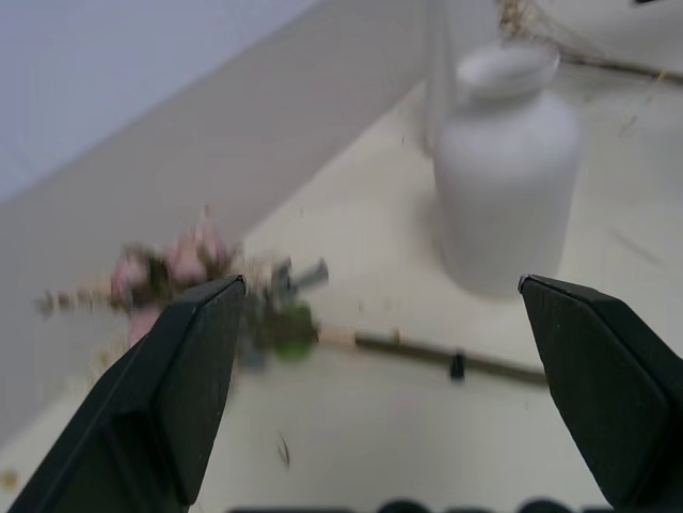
How far is pixel (x=355, y=284) from me, looking through this camera? Tell me briefly.
Answer: The camera sees pixel (x=355, y=284) at a depth of 312 mm.
What distance is there between pixel (x=428, y=367) and pixel (x=355, y=284)? Tell me briefly.
Answer: Going straight from pixel (x=428, y=367) to pixel (x=355, y=284) covers 84 mm.
Tell me if pixel (x=556, y=200) is nearer to the camera than 560 mm.
Answer: yes
what depth is pixel (x=442, y=156) at
Tell me briefly.
Answer: The z-distance from the camera to pixel (x=442, y=156) is 218 mm.
What depth does the camera see pixel (x=281, y=204) at? Tell me briefly.
Answer: From the viewpoint of this photo, pixel (x=281, y=204) is 401 mm away.
Measure the straight-line distance from pixel (x=658, y=282) to pixel (x=442, y=156). Tell me briefly.
Answer: The distance separating pixel (x=658, y=282) and pixel (x=442, y=156) is roughly 160 mm.
Depth estimate for pixel (x=658, y=282), please. Tell me briefly.
Answer: Pixel (x=658, y=282) sits 252 mm from the camera.
What's the depth to pixel (x=447, y=219)? Tell me briefly.
Answer: Relative to the camera, pixel (x=447, y=219) sits at a depth of 240 mm.
